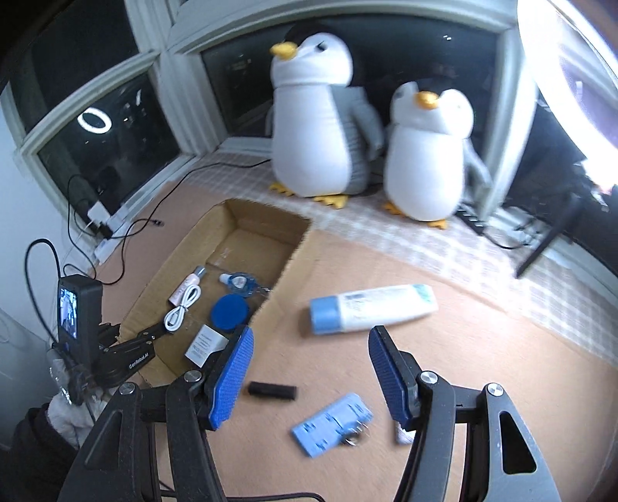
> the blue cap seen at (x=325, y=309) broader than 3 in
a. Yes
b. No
b
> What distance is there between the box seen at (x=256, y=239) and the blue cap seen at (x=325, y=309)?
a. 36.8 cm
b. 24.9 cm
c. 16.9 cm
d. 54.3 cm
c
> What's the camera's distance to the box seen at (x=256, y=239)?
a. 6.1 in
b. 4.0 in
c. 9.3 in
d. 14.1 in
d
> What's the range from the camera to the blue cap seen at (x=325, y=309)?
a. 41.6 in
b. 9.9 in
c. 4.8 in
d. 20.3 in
b
